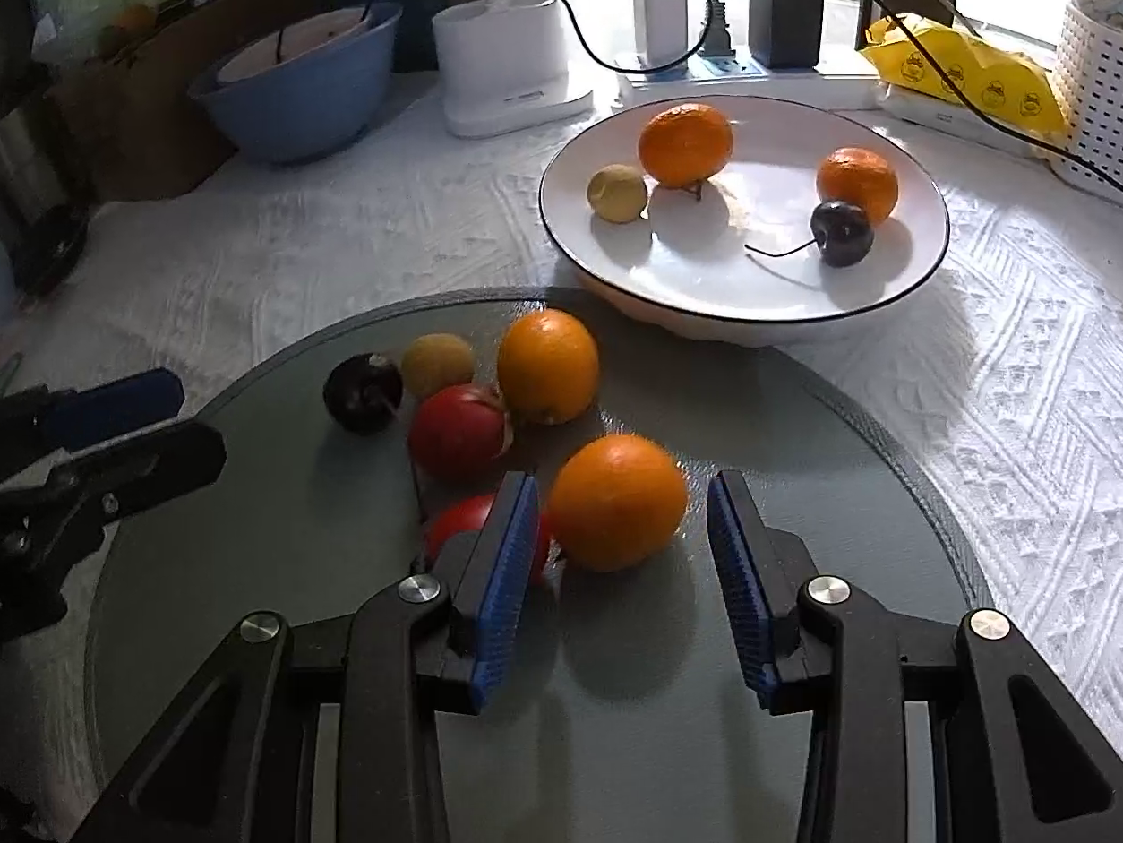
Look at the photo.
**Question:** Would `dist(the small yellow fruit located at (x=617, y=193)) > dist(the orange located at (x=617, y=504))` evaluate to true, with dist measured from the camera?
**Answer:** yes

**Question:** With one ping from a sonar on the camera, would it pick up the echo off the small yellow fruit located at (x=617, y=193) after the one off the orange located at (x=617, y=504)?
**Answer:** yes

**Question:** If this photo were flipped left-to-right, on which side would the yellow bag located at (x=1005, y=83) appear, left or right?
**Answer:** left

